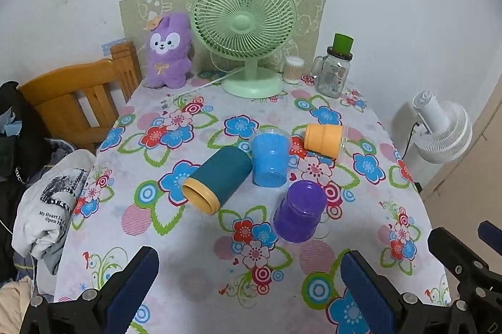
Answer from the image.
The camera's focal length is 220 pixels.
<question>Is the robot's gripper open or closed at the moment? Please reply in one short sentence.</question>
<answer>The grippers in view look open, with their jaws spread apart.</answer>
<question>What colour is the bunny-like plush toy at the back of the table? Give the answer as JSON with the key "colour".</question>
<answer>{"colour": "purple"}</answer>
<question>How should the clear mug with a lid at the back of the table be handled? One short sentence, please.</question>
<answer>Grip it gently by its handle or body and keep it upright, as it may be breakable.</answer>
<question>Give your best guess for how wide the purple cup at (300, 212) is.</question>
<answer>approximately 5.7 cm</answer>
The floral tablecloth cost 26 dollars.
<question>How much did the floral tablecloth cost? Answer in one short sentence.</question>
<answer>The floral tablecloth cost 26 dollars.</answer>
